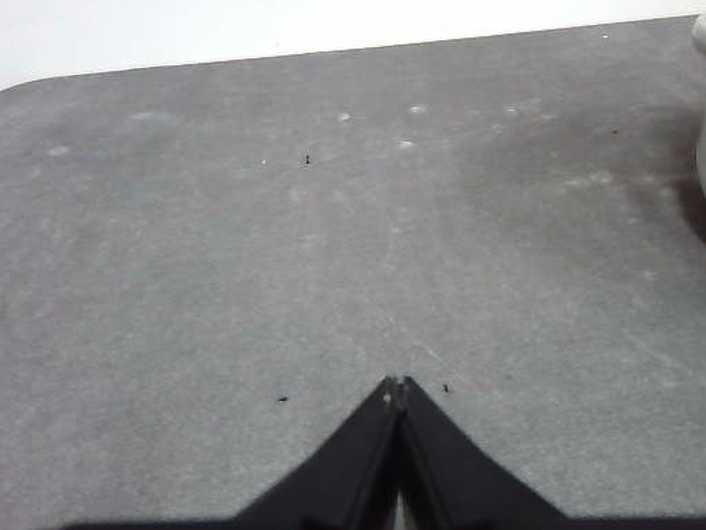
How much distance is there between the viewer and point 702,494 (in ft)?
0.729

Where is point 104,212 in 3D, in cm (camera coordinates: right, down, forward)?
(-17.1, -3.6, 45.2)

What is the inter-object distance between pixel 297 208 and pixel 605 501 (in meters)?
0.270

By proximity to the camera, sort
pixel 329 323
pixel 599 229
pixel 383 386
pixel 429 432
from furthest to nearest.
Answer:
pixel 599 229 > pixel 329 323 > pixel 383 386 > pixel 429 432

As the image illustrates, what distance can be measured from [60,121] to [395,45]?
356 mm

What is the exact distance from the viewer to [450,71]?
624 mm

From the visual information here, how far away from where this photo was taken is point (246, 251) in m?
0.390

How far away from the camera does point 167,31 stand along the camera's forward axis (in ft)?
2.332

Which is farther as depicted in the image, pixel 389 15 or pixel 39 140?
pixel 389 15

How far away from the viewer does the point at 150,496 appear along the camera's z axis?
0.832ft

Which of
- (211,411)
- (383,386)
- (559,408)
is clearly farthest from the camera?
(211,411)

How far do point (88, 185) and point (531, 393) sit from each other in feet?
1.221

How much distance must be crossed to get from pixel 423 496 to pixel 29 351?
301mm

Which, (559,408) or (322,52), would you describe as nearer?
(559,408)

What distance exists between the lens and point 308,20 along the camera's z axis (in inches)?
27.87

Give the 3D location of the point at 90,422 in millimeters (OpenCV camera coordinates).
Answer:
(-116, 70, 289)

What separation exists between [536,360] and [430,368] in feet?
0.161

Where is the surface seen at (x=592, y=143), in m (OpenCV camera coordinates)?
(0.179, -0.091, 0.460)

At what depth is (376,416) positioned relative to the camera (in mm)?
109

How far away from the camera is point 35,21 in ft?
2.305

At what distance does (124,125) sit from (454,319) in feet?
1.324

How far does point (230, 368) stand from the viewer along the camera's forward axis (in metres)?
0.307

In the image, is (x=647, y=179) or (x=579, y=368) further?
(x=647, y=179)
